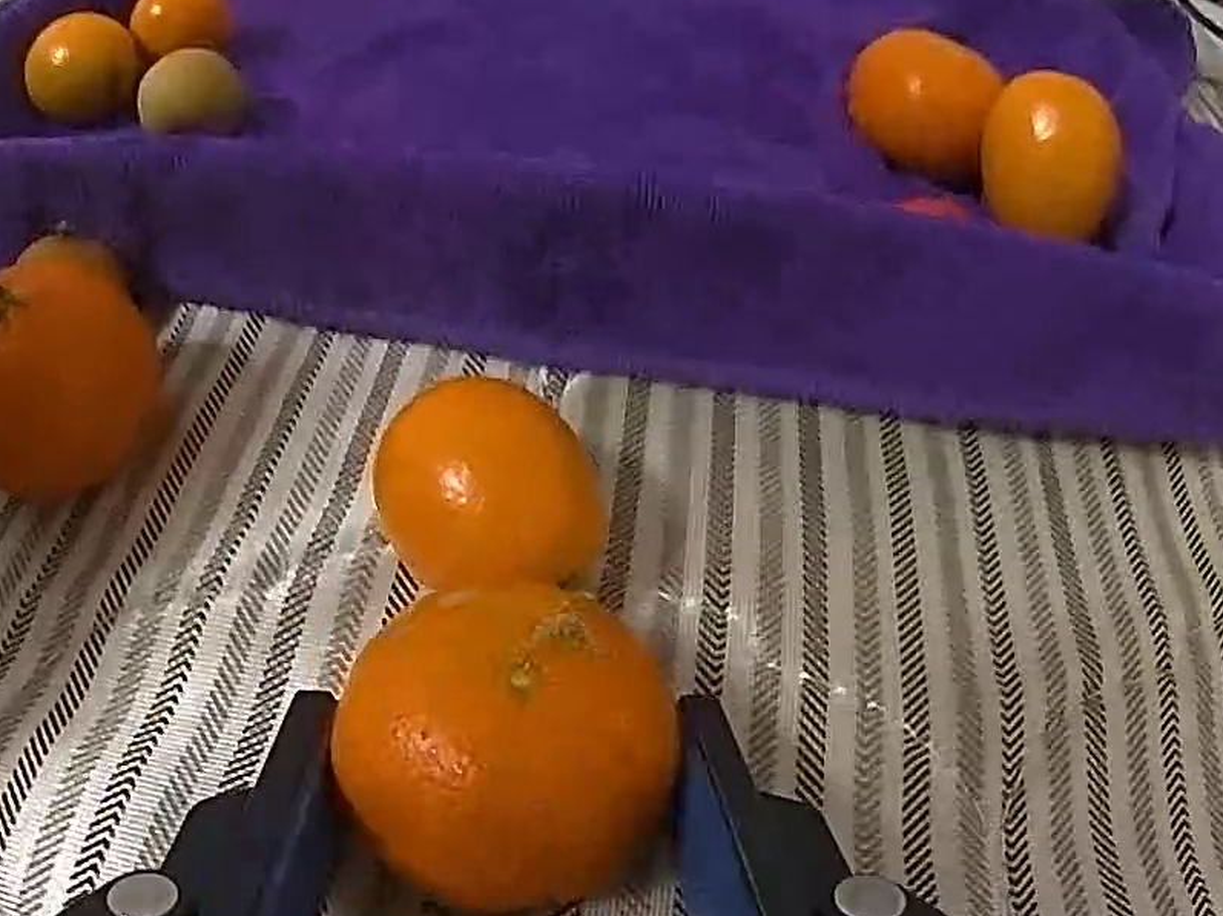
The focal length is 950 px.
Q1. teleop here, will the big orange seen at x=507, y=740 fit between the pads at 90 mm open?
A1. yep

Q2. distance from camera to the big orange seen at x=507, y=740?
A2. 96 mm

